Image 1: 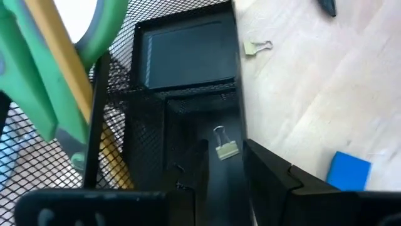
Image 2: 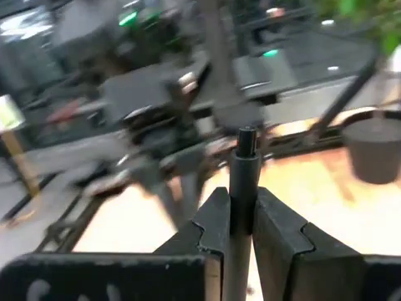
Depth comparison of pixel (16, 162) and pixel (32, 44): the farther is pixel (32, 44).
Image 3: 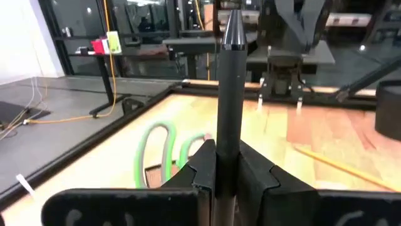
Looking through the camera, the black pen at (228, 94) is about 0.08 meters away.
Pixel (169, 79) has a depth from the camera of 3.72 meters.
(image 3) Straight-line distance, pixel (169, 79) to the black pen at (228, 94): 3.75 meters.
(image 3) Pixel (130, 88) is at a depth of 3.65 meters.
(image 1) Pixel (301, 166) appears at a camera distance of 0.14 meters.
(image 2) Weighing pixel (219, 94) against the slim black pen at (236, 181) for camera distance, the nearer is the slim black pen at (236, 181).
